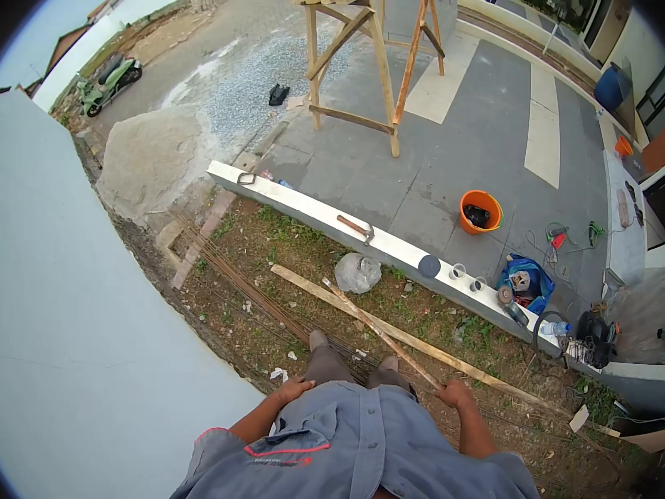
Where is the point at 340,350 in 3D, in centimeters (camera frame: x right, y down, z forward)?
(4.3, 57.7, 140.0)

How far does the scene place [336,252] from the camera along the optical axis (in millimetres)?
1569

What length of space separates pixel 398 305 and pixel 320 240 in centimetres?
60.1

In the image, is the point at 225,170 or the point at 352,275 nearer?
the point at 352,275

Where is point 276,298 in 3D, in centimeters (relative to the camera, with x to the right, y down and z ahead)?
(-33.4, 29.2, 149.3)

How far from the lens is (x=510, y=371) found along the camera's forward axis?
3.995 feet

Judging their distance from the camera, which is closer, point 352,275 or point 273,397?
point 273,397

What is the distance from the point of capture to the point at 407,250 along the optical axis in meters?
1.22

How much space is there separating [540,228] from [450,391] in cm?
165.6

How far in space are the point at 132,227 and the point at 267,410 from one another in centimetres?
226.3

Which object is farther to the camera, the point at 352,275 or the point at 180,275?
the point at 180,275

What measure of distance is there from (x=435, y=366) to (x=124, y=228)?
2.73 metres

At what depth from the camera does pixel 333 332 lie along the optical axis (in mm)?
1430

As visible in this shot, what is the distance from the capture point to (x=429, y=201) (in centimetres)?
167.8

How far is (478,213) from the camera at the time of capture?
58.85 inches

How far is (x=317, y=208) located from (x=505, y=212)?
1.38m

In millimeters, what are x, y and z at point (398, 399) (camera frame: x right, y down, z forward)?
(118, 268, 393)

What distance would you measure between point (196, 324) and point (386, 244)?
1.23 metres

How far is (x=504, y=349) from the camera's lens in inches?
50.76

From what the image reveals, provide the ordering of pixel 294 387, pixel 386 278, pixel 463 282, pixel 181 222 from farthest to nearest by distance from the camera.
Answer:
1. pixel 181 222
2. pixel 386 278
3. pixel 463 282
4. pixel 294 387

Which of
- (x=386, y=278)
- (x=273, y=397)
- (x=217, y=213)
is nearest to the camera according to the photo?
(x=273, y=397)

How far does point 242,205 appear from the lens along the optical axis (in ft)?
5.54

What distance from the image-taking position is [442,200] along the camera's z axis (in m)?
1.68
